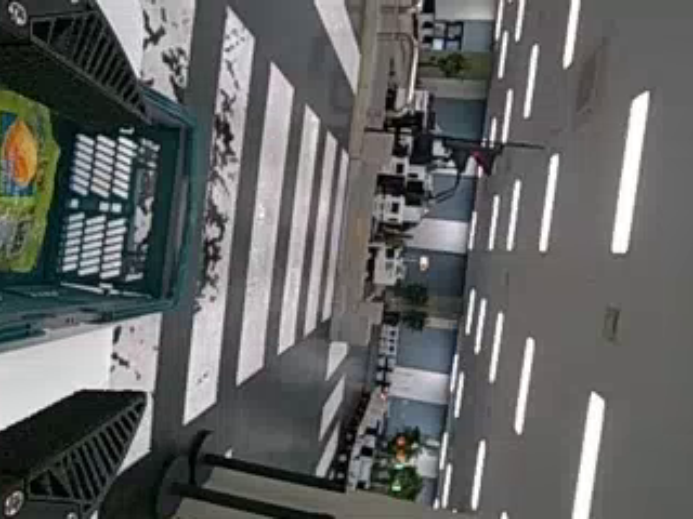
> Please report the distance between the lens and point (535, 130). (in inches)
Around 293.8 inches
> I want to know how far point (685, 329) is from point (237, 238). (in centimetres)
Around 272.1 centimetres
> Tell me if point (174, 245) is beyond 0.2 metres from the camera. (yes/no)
Yes
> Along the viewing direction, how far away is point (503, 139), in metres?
Around 10.370 metres
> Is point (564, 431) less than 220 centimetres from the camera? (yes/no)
No
